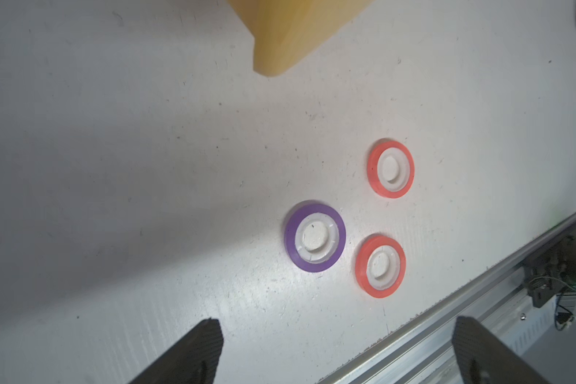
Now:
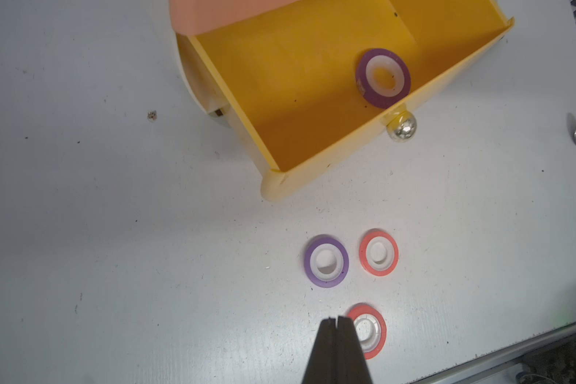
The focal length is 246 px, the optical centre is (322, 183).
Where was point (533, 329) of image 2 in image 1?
[533, 232]
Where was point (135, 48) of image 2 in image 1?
out of view
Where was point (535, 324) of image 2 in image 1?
[535, 226]
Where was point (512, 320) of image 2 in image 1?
[517, 226]
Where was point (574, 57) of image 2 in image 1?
out of view
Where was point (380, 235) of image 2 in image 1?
[391, 146]
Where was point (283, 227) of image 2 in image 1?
[262, 145]
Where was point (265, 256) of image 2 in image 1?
[240, 191]
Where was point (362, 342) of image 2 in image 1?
[379, 278]
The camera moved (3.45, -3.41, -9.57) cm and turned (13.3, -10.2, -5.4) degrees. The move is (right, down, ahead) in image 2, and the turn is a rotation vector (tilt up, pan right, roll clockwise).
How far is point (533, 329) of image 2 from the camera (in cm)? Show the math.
Match in image 1: (533, 232)
Lens distortion: small, but non-square pixels can throw off triangulation
Estimated depth ≈ 36.2 cm
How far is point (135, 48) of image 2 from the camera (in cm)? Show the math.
Match in image 1: out of view, so can't triangulate
Estimated depth ≈ 27.7 cm
